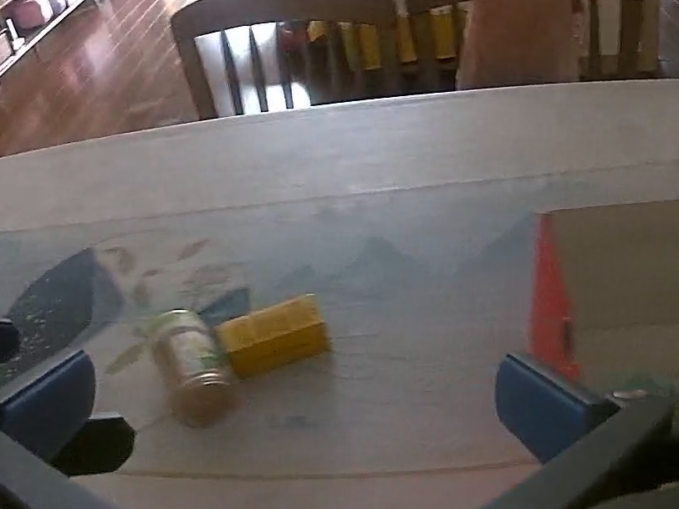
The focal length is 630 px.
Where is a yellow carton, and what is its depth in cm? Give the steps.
Location: (285, 333)
Opposite edges: (227, 353), (321, 320)
Size in the image = sqrt((321 - 227)^2 + (353 - 320)^2) = 100 px
Physical size: about 6.7 cm
Depth = focal length * physical size / size in the image = 630 * 6.7 / 100 = 42.2 cm
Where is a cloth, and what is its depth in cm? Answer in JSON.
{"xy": [522, 12], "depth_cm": 101.4}
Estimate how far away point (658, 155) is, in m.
0.527
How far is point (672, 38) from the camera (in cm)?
226.9
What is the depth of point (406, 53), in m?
1.093
